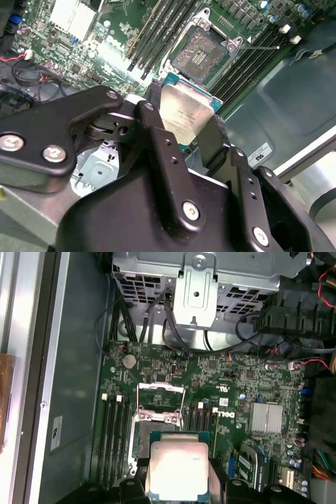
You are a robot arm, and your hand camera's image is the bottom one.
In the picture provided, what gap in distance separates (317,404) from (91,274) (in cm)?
32.7

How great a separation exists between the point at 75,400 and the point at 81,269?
0.13 m

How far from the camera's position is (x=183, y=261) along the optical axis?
23.2 centimetres

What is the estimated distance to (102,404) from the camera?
304mm

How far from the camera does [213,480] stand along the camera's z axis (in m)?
0.13

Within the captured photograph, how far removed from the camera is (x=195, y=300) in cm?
23.1

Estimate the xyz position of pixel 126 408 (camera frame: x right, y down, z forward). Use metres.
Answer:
(-0.058, 0.041, 0.304)

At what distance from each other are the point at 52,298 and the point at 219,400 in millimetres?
243

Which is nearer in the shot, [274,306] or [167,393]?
[274,306]

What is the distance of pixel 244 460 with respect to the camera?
26.4cm

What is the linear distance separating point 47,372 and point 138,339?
0.18 m

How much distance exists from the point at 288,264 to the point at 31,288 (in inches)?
14.35

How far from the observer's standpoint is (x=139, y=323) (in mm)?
328

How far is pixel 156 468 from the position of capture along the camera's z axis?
5.82 inches

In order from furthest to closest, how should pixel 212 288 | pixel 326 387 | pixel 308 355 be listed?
pixel 308 355 > pixel 326 387 > pixel 212 288

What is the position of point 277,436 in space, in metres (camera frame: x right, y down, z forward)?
(0.167, 0.085, 0.310)

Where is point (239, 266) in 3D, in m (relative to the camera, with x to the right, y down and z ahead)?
(0.082, -0.129, 0.233)

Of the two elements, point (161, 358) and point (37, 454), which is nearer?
point (37, 454)

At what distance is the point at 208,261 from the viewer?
233 mm

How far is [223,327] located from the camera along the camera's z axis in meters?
0.33

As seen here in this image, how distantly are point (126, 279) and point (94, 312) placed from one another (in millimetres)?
56

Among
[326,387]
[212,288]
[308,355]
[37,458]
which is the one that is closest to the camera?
[37,458]

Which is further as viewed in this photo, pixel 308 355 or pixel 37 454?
pixel 308 355
